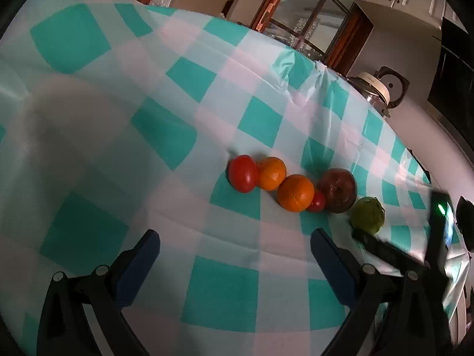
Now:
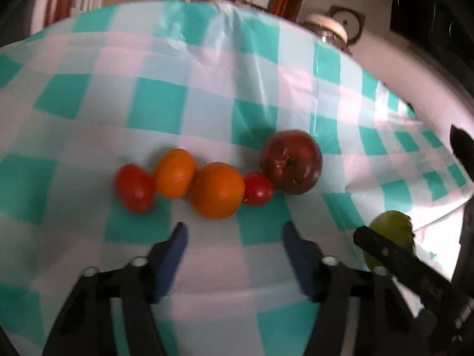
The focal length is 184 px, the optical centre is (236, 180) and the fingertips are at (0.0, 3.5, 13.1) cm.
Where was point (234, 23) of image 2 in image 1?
[323, 81]
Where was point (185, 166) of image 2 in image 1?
[282, 171]
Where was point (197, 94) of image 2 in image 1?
[286, 123]
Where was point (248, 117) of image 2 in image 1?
[313, 151]
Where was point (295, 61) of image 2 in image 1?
[353, 121]
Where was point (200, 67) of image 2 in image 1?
[292, 105]
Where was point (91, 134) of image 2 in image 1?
[210, 120]
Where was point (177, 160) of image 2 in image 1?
[278, 165]
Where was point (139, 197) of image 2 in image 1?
[249, 180]
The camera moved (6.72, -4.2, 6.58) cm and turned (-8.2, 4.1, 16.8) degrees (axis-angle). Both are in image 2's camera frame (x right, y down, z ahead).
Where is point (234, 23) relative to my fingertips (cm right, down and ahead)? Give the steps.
Match in image 1: (323, 81)
Lens distortion: too large to triangulate
Depth by eye ≈ 14.9 cm
Right of the camera ≈ -0.2 cm
Down from the camera ≈ -17.5 cm
From the fingertips = (right, down, depth) - fingertips = (-0.2, -17.5, 14.9) - (0.0, 3.5, 13.1) = (-0.2, -21.0, 1.8) cm
Is that point where the fingertips would close? no
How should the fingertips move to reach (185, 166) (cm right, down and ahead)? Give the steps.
Match in image 1: (282, 171)
Lens distortion: small
Without the rotation = (282, 171) rotated by (8.2, -4.1, -16.8) degrees = (261, 134)
Shift in x = 261 - 185 = 76 px
Pixels from centre = 261 - 236 = 25 px
Depth = (focal length × move right - pixels from centre × move ahead) / shift = (184 × 6.72 - 25 × 6.58) / 76 = (1236.48 - 164.5) / 76 = 1071.98 / 76 = 14.1 cm
Right of the camera = (x - centre x) × depth / focal length = (185 - 236) × 14.1 / 184 = -3.9 cm
Down from the camera = (y - centre y) × depth / focal length = (166 - 180) × 14.1 / 184 = -1.1 cm
From the fingertips = (right, down, depth) - fingertips = (-3.9, -1.1, 14.1) - (0.0, 3.5, 13.1) = (-3.9, -4.6, 1.0) cm
Is that point where the fingertips would close? no
